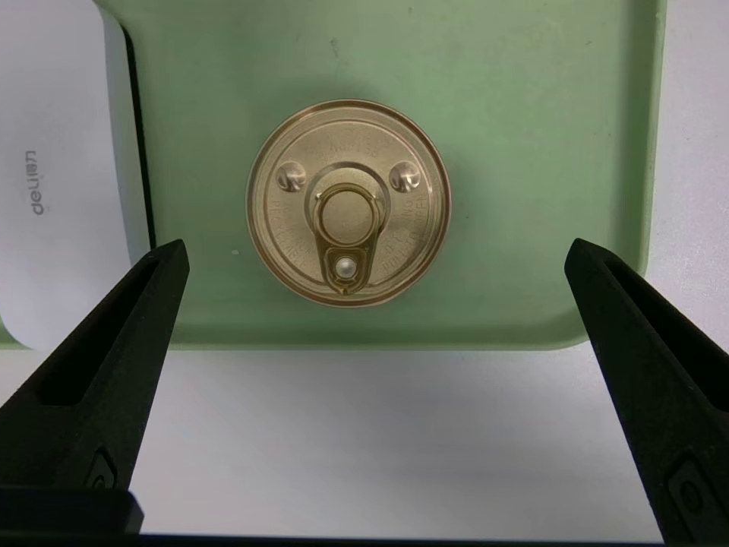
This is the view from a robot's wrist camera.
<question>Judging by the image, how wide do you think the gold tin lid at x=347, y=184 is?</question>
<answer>Approx. 66 millimeters.</answer>
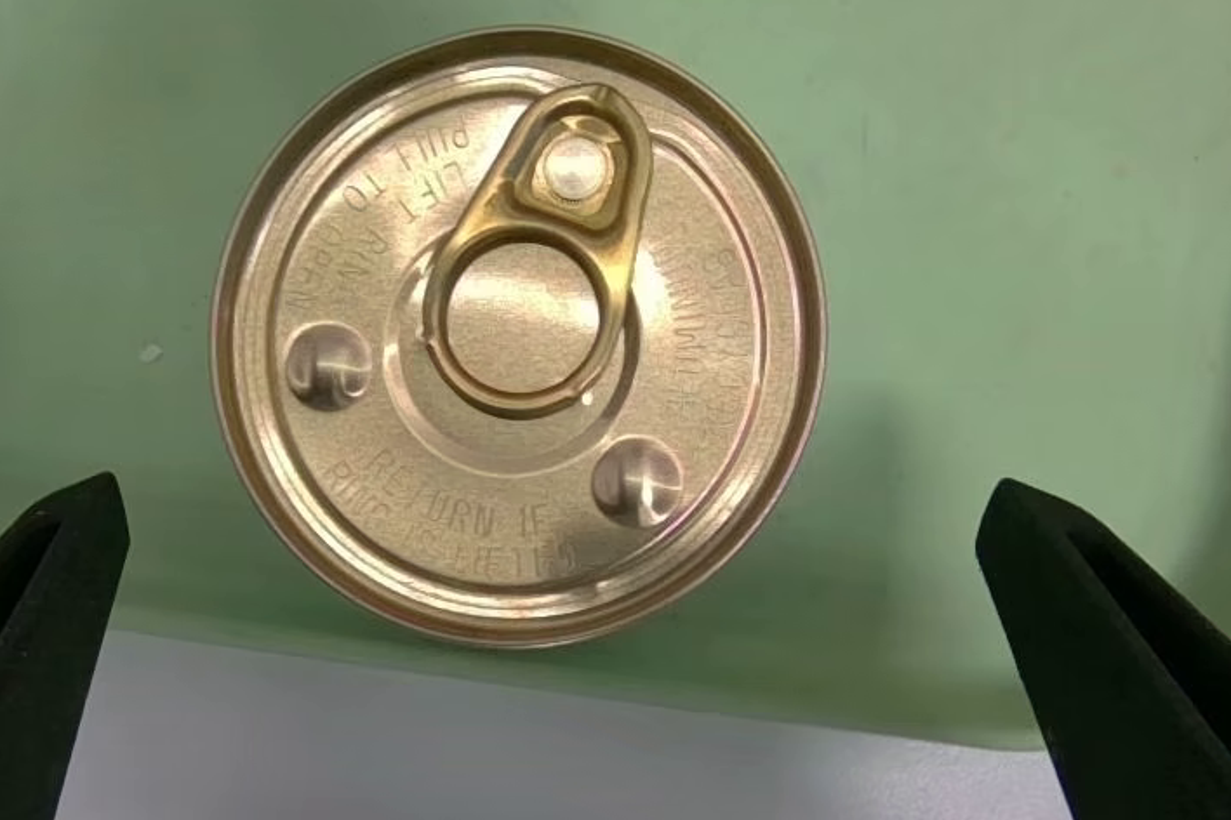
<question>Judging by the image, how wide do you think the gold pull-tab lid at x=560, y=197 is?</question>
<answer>Approx. 19 millimeters.</answer>
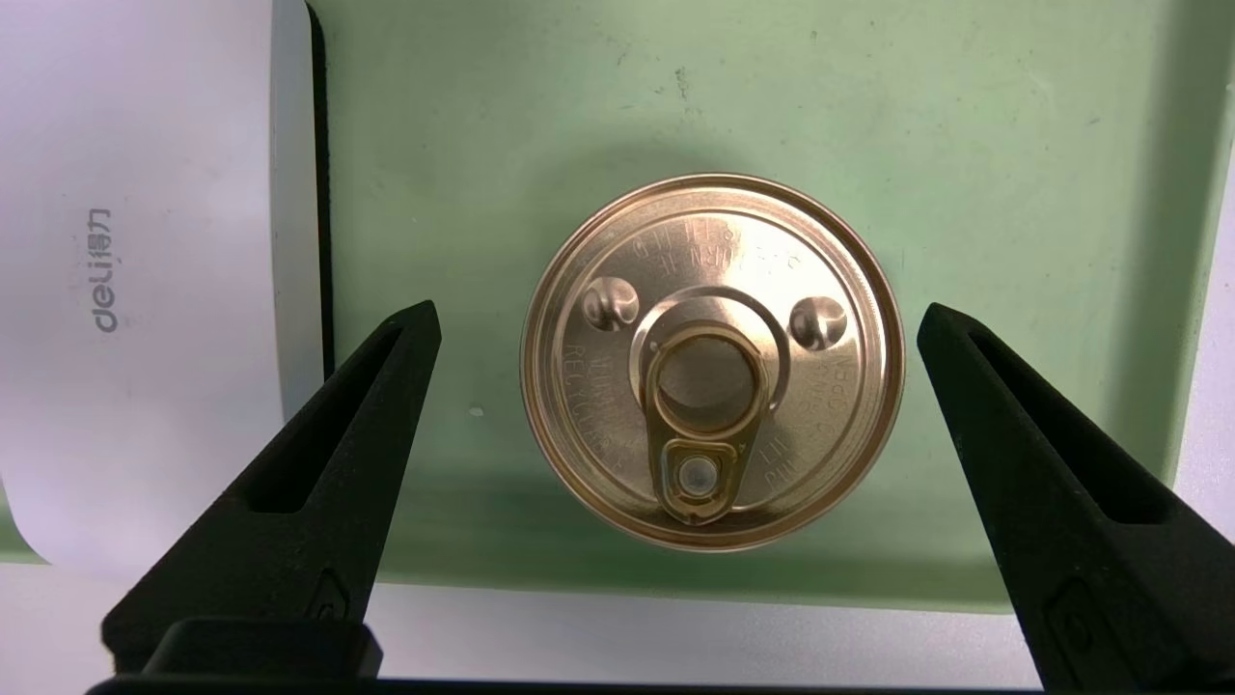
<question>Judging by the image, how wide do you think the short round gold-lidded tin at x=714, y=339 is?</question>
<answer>Approx. 67 millimeters.</answer>
